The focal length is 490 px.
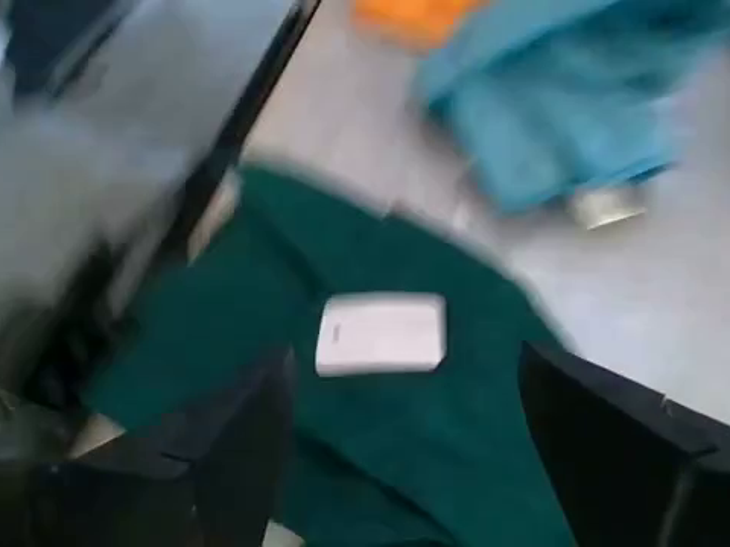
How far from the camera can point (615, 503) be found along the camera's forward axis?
7.2 cm

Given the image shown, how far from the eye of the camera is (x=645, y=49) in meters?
0.223

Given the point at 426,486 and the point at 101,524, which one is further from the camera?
the point at 426,486

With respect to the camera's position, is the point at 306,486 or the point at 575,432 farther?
the point at 306,486

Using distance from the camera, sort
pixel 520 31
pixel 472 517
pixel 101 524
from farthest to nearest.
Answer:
pixel 520 31, pixel 472 517, pixel 101 524

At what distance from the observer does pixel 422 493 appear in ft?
0.491

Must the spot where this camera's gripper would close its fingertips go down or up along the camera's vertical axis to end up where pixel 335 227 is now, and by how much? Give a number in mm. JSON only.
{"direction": "up", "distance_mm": 40}

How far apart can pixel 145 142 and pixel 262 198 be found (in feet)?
0.392

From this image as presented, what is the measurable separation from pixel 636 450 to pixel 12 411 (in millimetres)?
227

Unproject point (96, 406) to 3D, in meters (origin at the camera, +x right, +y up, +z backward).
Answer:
(-0.109, -0.054, -0.199)

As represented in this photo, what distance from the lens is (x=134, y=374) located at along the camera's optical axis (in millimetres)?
202

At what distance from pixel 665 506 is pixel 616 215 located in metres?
0.182

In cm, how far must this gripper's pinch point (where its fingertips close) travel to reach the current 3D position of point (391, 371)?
7.8

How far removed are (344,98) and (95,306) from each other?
0.181 meters

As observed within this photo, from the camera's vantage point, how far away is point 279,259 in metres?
0.219

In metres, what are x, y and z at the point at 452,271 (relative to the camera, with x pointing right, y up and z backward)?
(0.037, 0.001, -0.207)

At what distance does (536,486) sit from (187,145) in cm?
25.9

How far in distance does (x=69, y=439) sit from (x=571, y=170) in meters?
0.241

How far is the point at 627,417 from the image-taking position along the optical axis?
0.069 metres

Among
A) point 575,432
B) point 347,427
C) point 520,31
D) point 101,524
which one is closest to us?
point 101,524

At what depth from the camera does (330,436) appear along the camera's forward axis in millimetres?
168

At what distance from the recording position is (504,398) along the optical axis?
17.3 centimetres

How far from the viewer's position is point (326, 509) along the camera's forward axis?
0.491 feet

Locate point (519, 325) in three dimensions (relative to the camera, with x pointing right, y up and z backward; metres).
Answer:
(0.060, -0.020, -0.191)

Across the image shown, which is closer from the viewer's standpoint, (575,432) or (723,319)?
(575,432)

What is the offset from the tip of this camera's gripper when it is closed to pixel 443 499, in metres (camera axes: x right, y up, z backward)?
(0.013, -0.049, -0.039)

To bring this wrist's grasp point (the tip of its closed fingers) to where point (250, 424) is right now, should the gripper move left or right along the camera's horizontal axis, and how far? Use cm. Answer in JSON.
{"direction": "left", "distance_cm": 2.8}
